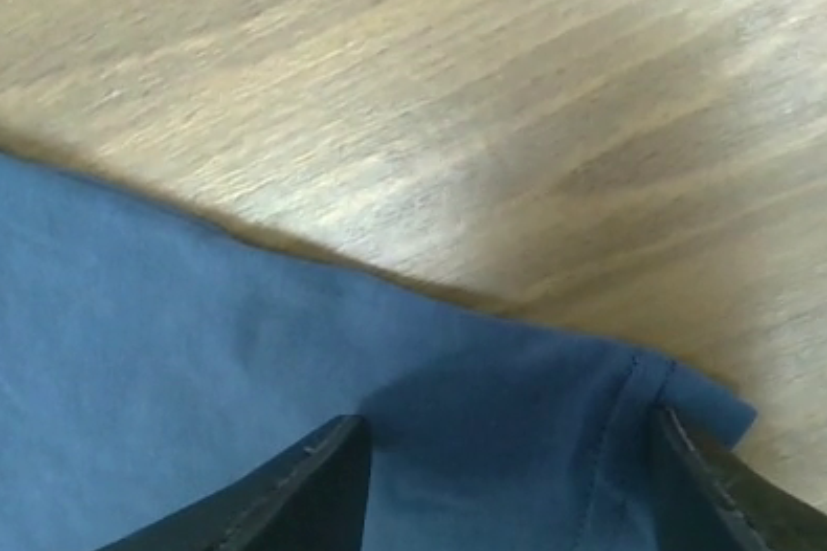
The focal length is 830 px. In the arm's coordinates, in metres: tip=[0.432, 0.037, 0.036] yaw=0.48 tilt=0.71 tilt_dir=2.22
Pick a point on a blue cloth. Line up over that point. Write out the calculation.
Blue cloth: pixel (82, 359)
Where the gripper would land: (512, 421)
Gap right in the picture ≈ -0.088 m
Gap up in the picture ≈ 0.011 m
Picture right, in the arm's axes = (cos(yaw), sin(yaw)) = (cos(0.48), sin(0.48)) = (0.887, 0.462)
Picture up, in the arm's axes = (-sin(yaw), cos(yaw)) = (-0.462, 0.887)
Move = gap right · picture right + gap up · picture up = -0.088 · (0.887, 0.462) + 0.011 · (-0.462, 0.887) = (-0.083, -0.031) m
Target = tip + move = (0.432, 0.037) + (-0.083, -0.031) = (0.349, 0.006) m
Distance to move = √((-0.083)² + (-0.031)²) = 0.089 m
Lined up before moving (within 0.02 m)? 0.089 ≥ 0.02, so no
